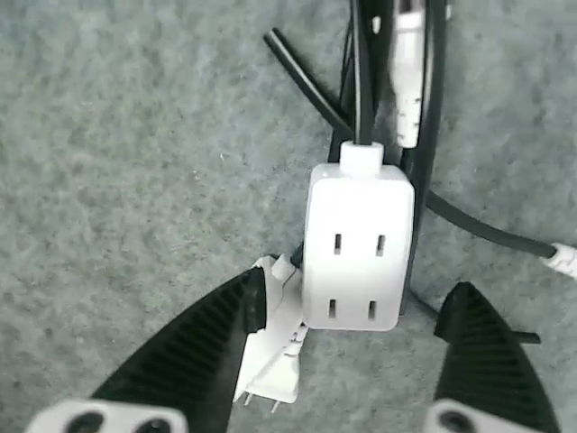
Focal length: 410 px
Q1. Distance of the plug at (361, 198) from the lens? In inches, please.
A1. Approximately 4.4in

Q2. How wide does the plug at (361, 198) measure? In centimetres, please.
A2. Approximately 3.0cm

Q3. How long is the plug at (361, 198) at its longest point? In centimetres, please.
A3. Approximately 5.6cm

